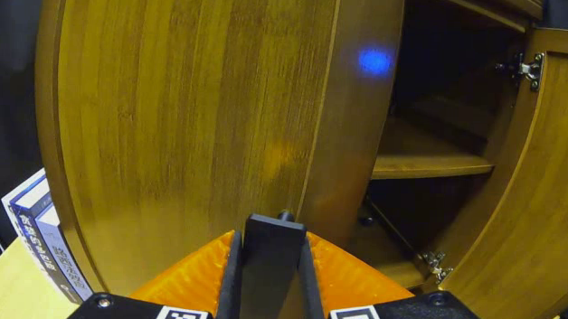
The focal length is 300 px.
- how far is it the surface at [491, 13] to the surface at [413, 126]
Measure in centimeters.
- Approximately 27.5 centimetres.
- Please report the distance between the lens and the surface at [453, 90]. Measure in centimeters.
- The camera is 41.5 centimetres from the surface at [453, 90].
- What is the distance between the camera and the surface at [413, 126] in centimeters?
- 47.5 centimetres, roughly.
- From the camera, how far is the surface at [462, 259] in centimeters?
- The surface at [462, 259] sits about 36.8 centimetres away.
